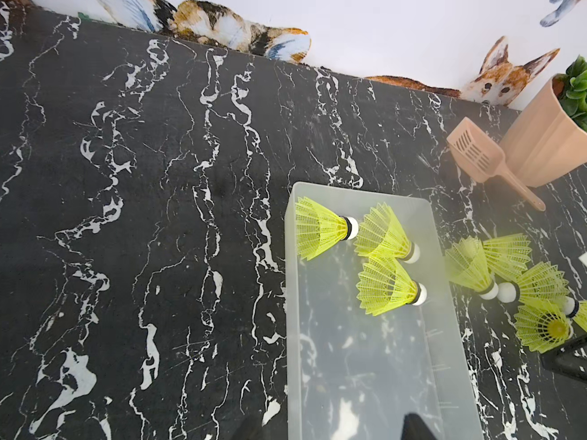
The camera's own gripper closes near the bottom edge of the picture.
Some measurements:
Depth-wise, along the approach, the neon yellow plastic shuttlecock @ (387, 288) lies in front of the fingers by twenty-one centimetres.
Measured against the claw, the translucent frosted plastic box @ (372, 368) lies right.
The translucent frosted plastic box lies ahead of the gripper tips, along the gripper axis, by seventeen centimetres.
